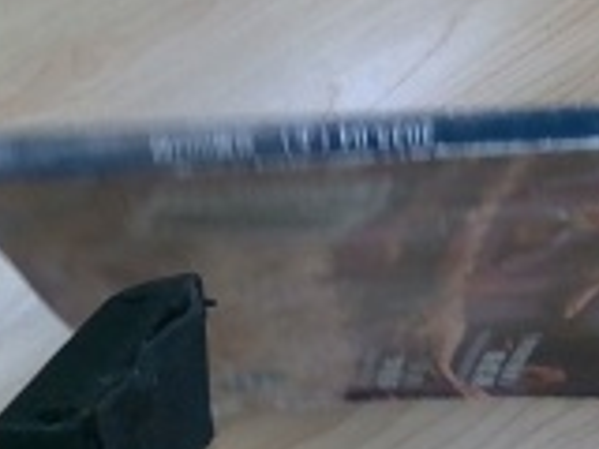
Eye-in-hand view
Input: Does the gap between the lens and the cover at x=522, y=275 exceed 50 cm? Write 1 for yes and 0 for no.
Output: 0
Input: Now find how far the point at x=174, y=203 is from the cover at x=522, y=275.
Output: Approx. 8.5 cm.
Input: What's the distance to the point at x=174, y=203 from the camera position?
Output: Approx. 15.3 cm.
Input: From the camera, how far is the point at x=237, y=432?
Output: Approx. 29.0 cm.
